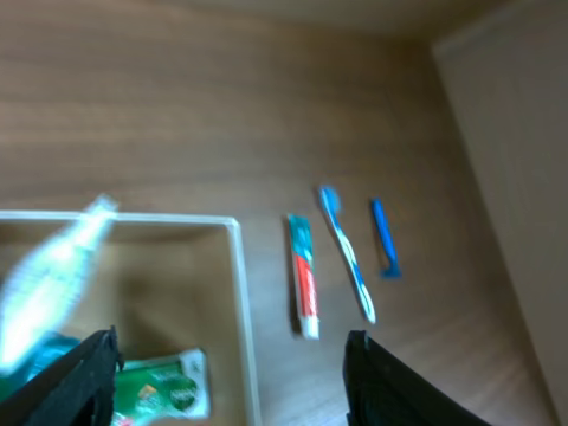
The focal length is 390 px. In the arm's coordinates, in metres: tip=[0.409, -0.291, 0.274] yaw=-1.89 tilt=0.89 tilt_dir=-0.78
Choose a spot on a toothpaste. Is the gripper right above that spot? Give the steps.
Toothpaste: pixel (301, 243)
Going straight down, the gripper lands at: (71, 339)
Error right in the image ≈ 0.245 m
Error up in the image ≈ 0.114 m
Image right, in the arm's axes = (cos(yaw), sin(yaw)) = (cos(-1.89), sin(-1.89)) = (-0.314, -0.949)
Image up, in the arm's axes = (-sin(yaw), cos(yaw)) = (0.949, -0.314)
Move = error right × image right + error up × image up = 0.245 × (-0.314, -0.949) + 0.114 × (0.949, -0.314) = (0.031, -0.268) m
Goal = tip + move = (0.409, -0.291) + (0.031, -0.268) = (0.440, -0.559) m
Length of the move = √(0.031² + (-0.268)²) = 0.270 m
Lined up (within 0.02 m)? 0.270 ≥ 0.02, so no
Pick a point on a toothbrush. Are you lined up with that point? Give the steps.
Toothbrush: pixel (328, 193)
Going straight down, the gripper lands at: (71, 339)
Error right in the image ≈ 0.295 m
Error up in the image ≈ 0.188 m
Image right, in the arm's axes = (cos(yaw), sin(yaw)) = (cos(-1.89), sin(-1.89)) = (-0.314, -0.949)
Image up, in the arm's axes = (-sin(yaw), cos(yaw)) = (0.949, -0.314)
Move = error right × image right + error up × image up = 0.295 × (-0.314, -0.949) + 0.188 × (0.949, -0.314) = (0.086, -0.339) m
Goal = tip + move = (0.409, -0.291) + (0.086, -0.339) = (0.495, -0.630) m
Length of the move = √(0.086² + (-0.339)²) = 0.350 m
Lined up (within 0.02 m)? 0.350 ≥ 0.02, so no
